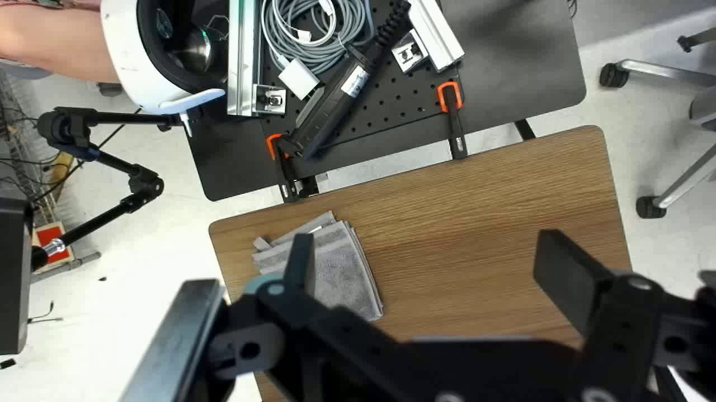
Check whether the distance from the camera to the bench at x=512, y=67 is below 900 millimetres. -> yes
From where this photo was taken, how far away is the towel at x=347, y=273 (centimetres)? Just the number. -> 64.6
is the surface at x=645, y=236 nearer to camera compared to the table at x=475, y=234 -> no
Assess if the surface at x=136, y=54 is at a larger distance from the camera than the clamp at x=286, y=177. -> no
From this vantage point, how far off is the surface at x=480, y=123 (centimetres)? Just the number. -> 59.7
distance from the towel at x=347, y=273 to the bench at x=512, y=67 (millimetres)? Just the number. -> 387
